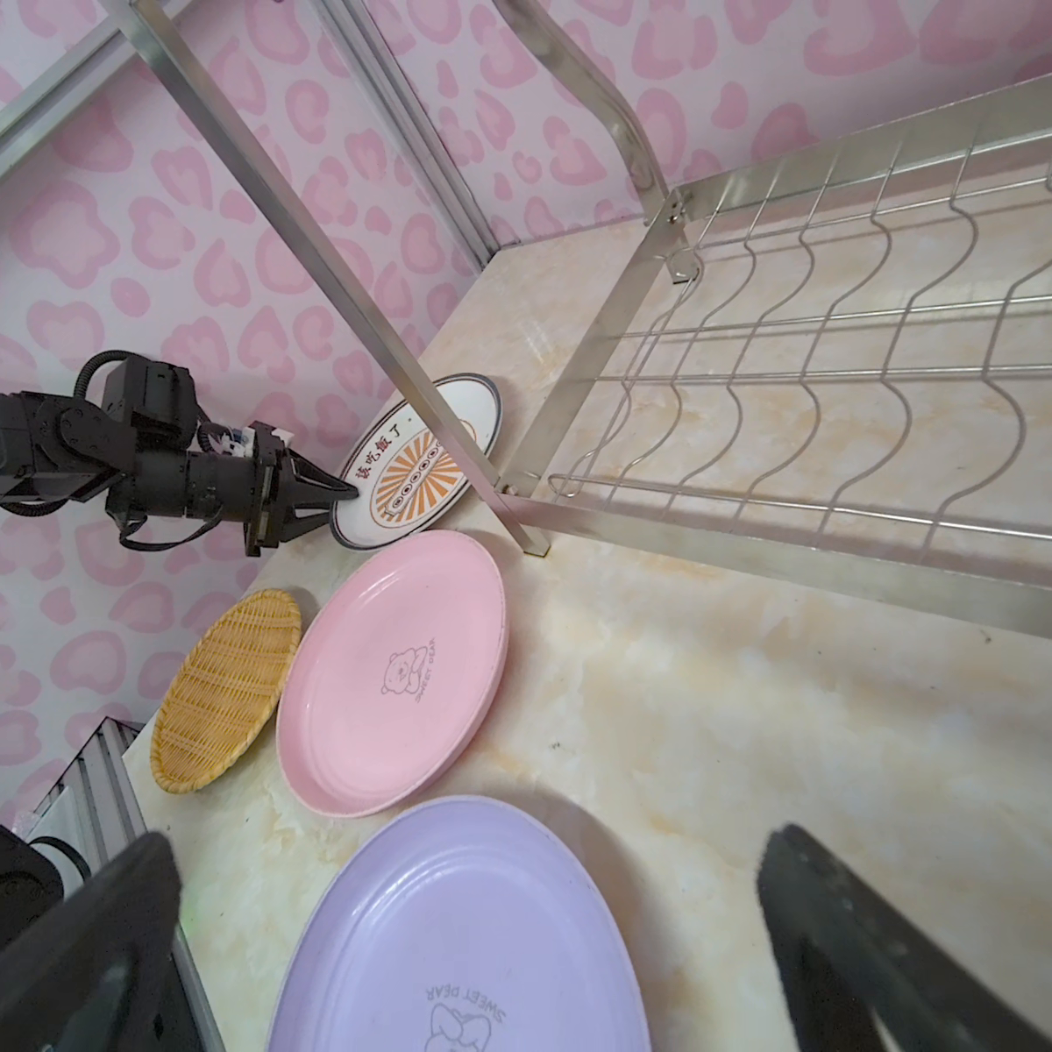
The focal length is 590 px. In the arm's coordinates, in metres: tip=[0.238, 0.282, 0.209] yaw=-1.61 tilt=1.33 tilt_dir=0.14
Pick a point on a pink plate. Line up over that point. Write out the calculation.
Pink plate: at (394, 673)
Spot straight below the gripper: (779, 1033)
Error right in the picture ≈ -0.193 m
Error up in the picture ≈ 0.211 m
Picture right, in the arm's axes = (cos(yaw), sin(yaw)) = (cos(-1.61), sin(-1.61)) = (-0.039, -0.999)
Picture up, in the arm's axes = (-sin(yaw), cos(yaw)) = (0.999, -0.039)
Move = error right × picture right + error up × picture up = -0.193 × (-0.039, -0.999) + 0.211 × (0.999, -0.039) = (0.218, 0.185) m
New position = tip + move = (0.238, 0.282) + (0.218, 0.185) = (0.456, 0.467) m
Length of the move = √(0.218² + 0.185²) = 0.286 m
Lined up to begin with (within 0.02 m)? 0.286 ≥ 0.02, so no
